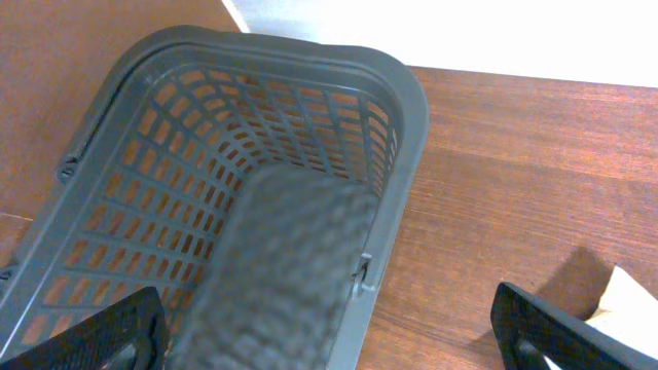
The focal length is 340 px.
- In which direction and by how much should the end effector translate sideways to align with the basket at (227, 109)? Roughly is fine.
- left by 13 cm
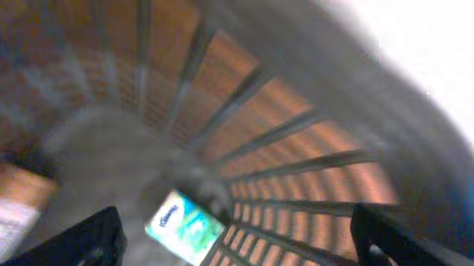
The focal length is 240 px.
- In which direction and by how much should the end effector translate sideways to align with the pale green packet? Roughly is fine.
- left by 6 cm
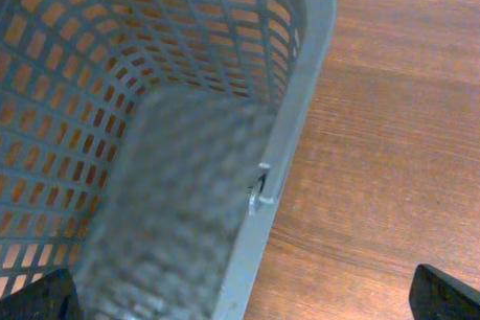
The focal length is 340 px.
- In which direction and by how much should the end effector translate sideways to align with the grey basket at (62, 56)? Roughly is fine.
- left by 20 cm
